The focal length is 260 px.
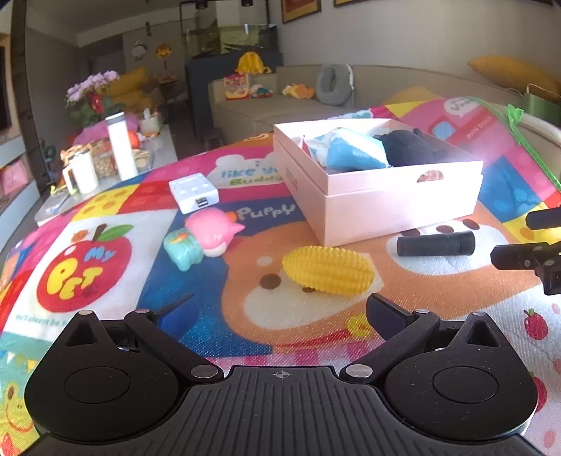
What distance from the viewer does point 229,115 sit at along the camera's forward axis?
1754 millimetres

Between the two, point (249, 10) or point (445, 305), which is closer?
point (445, 305)

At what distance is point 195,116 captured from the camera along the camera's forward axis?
7.739 ft

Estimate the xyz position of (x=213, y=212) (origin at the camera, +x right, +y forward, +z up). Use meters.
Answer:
(-0.059, 0.224, 0.016)

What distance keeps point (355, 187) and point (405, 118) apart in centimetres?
34.7

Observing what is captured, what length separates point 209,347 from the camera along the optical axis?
15.2 centimetres

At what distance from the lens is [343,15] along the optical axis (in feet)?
4.66

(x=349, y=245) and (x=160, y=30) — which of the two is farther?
(x=160, y=30)

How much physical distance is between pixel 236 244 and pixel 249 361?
0.12 m

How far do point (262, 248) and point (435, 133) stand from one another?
1.177ft

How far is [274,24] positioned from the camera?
7.304 feet

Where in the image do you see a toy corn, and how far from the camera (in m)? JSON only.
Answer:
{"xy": [328, 269], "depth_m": 0.174}

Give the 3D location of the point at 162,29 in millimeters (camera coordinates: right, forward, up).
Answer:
(-2562, 3949, 4326)

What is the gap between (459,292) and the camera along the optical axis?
0.553 ft

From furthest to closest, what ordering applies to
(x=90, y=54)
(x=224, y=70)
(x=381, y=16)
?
(x=90, y=54) → (x=224, y=70) → (x=381, y=16)

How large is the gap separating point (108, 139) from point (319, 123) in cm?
82.3

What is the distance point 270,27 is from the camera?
2275mm

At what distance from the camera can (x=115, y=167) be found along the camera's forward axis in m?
0.80

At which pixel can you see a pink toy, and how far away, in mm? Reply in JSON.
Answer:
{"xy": [207, 239], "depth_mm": 209}
